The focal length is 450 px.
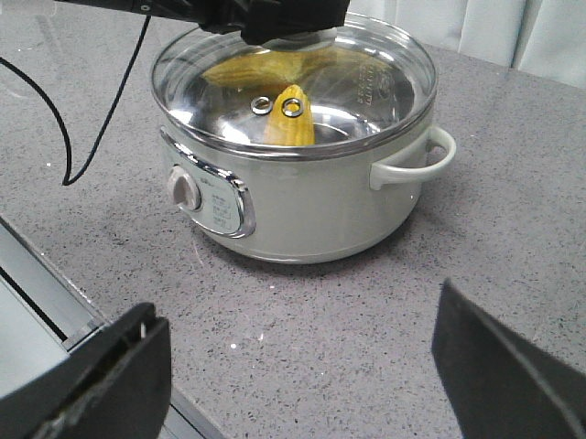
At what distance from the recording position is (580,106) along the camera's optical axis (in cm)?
60.0

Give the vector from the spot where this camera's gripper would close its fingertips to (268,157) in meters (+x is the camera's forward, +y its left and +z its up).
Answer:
(0.197, 0.018, 0.068)

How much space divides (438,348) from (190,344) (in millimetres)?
284

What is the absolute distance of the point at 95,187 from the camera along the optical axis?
50.7 centimetres

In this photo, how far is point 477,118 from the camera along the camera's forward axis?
585 millimetres

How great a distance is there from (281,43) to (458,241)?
24.5 cm

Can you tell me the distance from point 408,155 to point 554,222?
208 millimetres

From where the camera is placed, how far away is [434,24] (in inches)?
28.32

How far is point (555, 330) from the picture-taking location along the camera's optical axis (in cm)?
36.3

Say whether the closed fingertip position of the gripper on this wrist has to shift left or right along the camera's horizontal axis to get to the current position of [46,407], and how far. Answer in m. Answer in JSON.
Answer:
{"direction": "left", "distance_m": 0.041}

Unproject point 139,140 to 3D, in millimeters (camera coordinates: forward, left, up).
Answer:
(572, 190, 87)

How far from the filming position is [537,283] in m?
0.40

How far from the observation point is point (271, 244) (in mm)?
370

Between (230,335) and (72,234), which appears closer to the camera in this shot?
(230,335)

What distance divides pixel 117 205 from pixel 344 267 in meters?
0.25

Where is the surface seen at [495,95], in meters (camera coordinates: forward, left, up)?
(0.625, -0.283, 0.156)

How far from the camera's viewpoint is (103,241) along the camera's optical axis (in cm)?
44.7

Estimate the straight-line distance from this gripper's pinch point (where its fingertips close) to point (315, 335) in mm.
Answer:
259

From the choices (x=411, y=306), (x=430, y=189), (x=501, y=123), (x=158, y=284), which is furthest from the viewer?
(x=501, y=123)

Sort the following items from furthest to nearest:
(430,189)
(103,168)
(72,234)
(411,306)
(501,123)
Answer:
(501,123) → (103,168) → (430,189) → (72,234) → (411,306)

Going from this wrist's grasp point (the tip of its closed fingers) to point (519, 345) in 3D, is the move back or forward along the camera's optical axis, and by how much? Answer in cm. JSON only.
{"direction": "back", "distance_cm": 3.1}

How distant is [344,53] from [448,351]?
1.215 ft

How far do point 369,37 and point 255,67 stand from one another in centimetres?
11.2

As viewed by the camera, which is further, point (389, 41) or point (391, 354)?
point (389, 41)

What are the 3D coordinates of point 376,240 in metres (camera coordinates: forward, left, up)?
(0.393, -0.076, -0.028)

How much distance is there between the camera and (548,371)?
0.08m

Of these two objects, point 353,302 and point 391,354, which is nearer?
point 391,354
